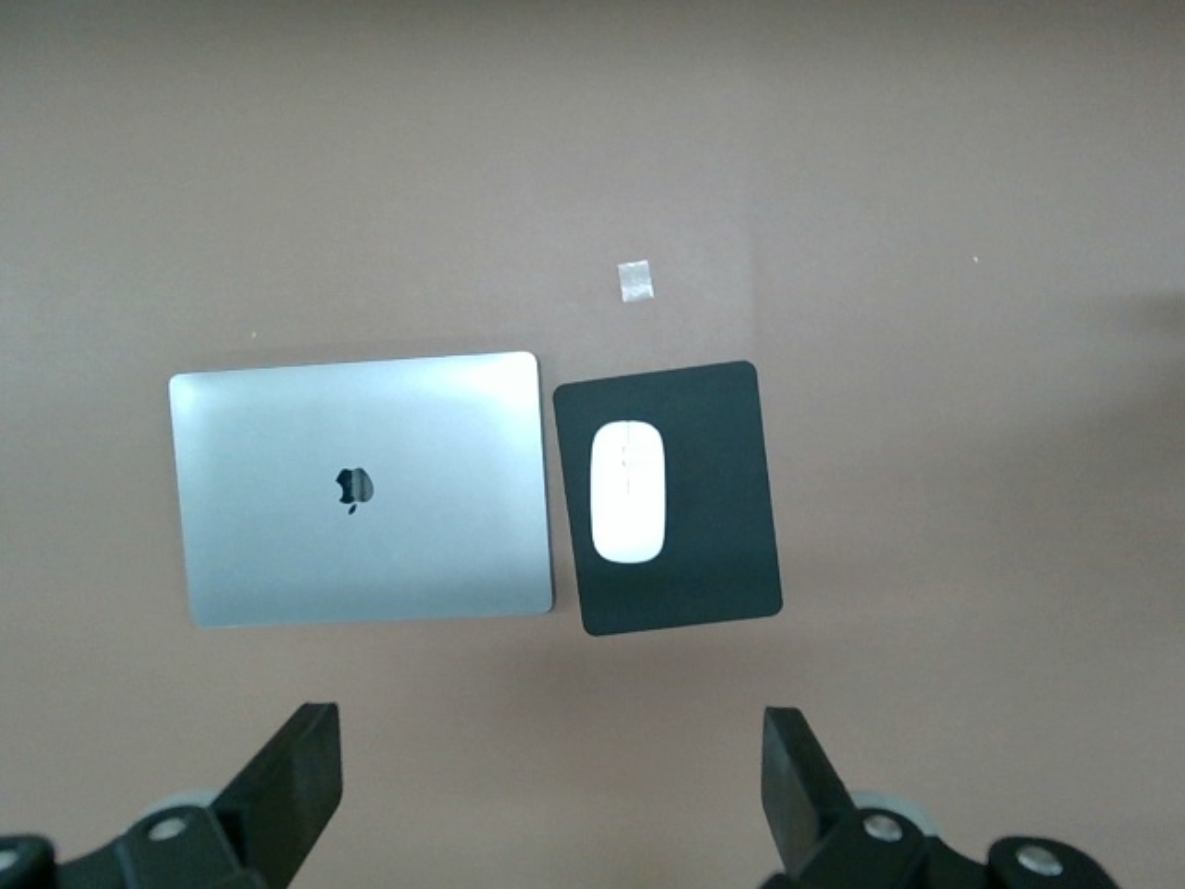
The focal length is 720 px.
Question: Judging by the image, how wide do you think the silver laptop is? (Unit: centimetres)
Answer: 20.8

Question: In the real world which is larger: the silver laptop or the mouse?
Answer: silver laptop

Question: How much jaw opening does the mouse require? (Unit: centimetres)
Answer: 5.8

Question: Guess how far the mouse is from the lens. (Unit: centimetres)
Answer: 56.6

